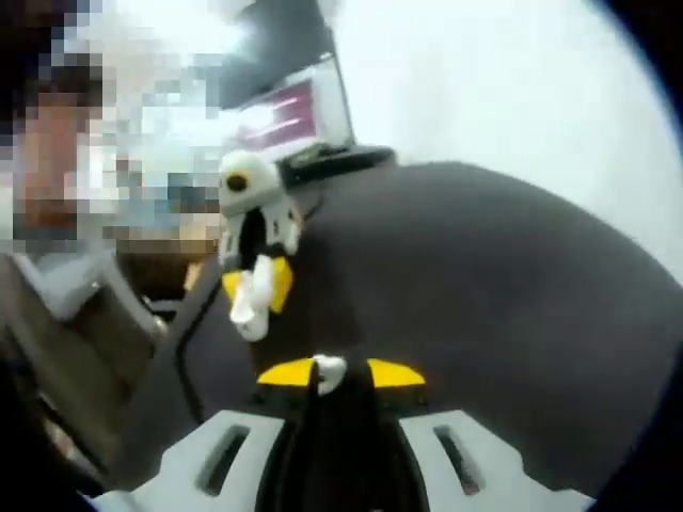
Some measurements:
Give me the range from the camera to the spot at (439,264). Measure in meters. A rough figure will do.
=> roughly 0.20 m
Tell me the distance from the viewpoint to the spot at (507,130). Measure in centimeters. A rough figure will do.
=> roughly 39 cm
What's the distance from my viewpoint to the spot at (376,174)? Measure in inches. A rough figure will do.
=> roughly 24 in
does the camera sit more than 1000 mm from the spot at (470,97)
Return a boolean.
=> false
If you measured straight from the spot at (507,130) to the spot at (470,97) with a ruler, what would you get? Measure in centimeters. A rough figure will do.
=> roughly 18 cm
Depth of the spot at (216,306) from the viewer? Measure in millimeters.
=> roughly 207 mm
